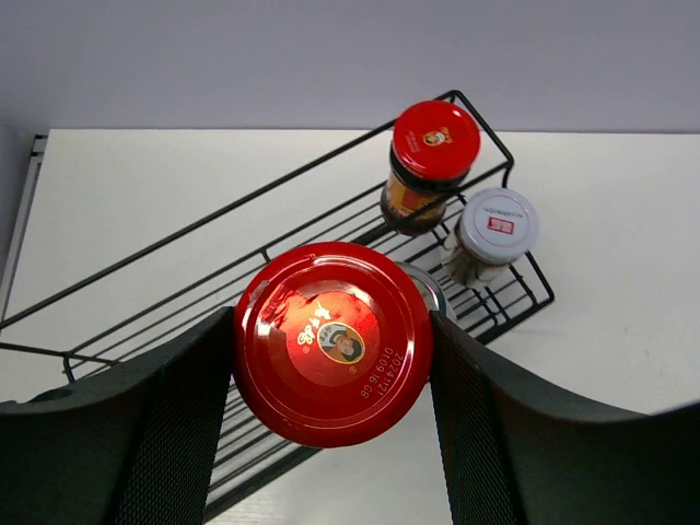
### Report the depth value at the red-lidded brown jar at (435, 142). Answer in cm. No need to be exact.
around 32 centimetres

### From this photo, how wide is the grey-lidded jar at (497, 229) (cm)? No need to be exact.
around 5 centimetres

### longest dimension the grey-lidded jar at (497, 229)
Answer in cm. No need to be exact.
around 10 centimetres

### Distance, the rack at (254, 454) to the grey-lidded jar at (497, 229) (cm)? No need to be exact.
around 38 centimetres

